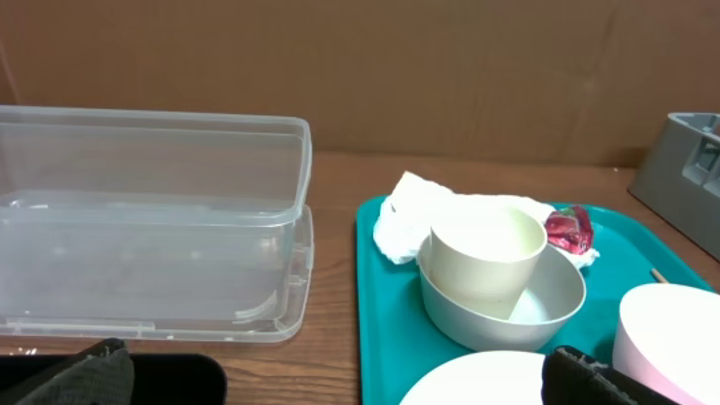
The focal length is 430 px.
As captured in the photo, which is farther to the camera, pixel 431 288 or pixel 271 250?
pixel 431 288

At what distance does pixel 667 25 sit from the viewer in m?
0.550

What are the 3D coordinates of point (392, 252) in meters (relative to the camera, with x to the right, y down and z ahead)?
(0.028, 0.045, 0.386)

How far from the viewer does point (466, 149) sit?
62.9 cm

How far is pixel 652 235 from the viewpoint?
0.447 m

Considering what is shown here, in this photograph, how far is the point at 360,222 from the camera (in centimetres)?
43.1

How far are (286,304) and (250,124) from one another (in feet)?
0.572

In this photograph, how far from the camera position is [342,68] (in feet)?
1.852

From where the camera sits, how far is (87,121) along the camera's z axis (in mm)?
390

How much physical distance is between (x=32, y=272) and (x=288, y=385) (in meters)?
0.188

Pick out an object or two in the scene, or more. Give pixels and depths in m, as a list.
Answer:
- cardboard wall (339,51): 0.553 m

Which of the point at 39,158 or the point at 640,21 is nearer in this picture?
the point at 39,158

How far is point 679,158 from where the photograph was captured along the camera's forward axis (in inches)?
19.84

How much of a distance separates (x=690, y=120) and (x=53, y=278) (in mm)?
674

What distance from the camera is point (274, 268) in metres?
0.294

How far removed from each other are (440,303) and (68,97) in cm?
58.6

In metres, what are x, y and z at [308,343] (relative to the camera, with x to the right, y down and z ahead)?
(-0.037, 0.102, 0.310)

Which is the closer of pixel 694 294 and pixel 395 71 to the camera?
pixel 694 294
